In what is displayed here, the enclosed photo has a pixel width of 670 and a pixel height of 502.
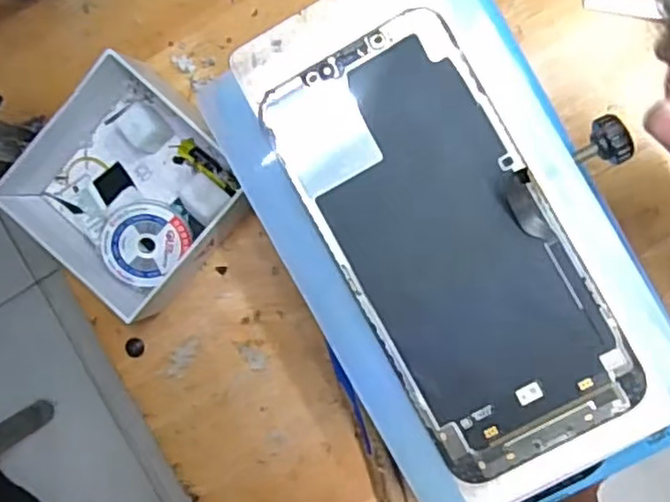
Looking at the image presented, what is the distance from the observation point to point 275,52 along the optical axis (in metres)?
0.246

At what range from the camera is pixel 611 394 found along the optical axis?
0.757 feet

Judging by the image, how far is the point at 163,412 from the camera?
0.402 m

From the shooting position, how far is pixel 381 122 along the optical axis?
0.241m

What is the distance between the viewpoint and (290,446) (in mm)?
396

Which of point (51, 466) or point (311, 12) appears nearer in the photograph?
point (311, 12)

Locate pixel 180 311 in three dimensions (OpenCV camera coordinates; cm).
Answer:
(-8.9, 3.5, 40.1)

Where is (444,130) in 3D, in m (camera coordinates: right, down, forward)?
(0.039, -0.043, 0.237)

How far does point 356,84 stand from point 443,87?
0.031 metres

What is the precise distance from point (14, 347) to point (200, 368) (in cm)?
99.3

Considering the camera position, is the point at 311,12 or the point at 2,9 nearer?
the point at 311,12

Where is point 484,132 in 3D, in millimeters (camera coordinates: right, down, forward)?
(53, -42, 234)

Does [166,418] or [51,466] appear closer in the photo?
[166,418]

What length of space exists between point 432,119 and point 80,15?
0.256 metres

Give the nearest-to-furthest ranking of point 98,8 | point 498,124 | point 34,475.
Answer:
point 498,124 → point 98,8 → point 34,475

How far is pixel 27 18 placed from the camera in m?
0.398

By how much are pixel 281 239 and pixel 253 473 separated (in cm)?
20.2

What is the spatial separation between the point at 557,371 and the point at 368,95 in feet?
0.387

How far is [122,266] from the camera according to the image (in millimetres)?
379

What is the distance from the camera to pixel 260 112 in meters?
0.246

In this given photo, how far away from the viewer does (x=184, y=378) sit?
0.403 m

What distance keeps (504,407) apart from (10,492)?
1179 millimetres

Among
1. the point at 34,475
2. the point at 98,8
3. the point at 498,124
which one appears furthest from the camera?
the point at 34,475
